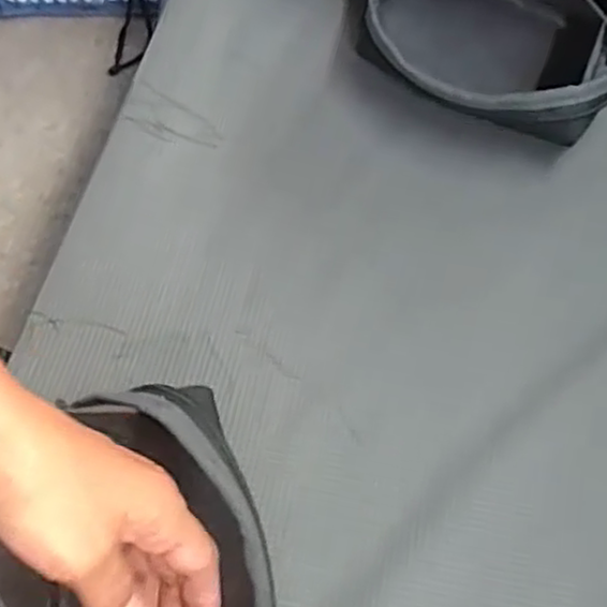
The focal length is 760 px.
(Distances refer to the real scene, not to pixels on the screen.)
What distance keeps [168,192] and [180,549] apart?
230 millimetres

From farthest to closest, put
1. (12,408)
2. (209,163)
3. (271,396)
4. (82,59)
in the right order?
(82,59), (209,163), (271,396), (12,408)

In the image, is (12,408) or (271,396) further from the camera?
(271,396)

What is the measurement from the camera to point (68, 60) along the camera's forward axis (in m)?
1.717

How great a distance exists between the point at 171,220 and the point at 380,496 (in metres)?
0.201

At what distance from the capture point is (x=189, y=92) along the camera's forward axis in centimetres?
51.0

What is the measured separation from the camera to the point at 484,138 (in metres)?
0.471

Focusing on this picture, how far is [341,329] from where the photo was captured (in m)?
0.419

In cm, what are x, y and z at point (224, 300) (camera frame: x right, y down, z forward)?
(-4.4, -0.3, 43.1)

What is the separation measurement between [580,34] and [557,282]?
16.5 cm

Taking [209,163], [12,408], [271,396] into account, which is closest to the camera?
[12,408]

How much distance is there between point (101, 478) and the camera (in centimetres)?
28.2

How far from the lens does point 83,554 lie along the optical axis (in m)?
0.271

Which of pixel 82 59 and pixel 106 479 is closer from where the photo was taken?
pixel 106 479

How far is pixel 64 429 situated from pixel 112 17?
1.691 m

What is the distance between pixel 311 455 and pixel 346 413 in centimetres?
2.8

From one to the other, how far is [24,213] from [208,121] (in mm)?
1115

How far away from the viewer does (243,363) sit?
1.357ft

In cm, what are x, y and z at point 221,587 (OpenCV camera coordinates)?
(-3.3, 11.5, 32.2)

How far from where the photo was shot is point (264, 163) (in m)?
0.473

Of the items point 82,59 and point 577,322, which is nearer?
point 577,322

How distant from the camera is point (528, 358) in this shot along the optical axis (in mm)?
409

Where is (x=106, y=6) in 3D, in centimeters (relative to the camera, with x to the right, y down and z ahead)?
(-47.1, -71.5, 177.0)
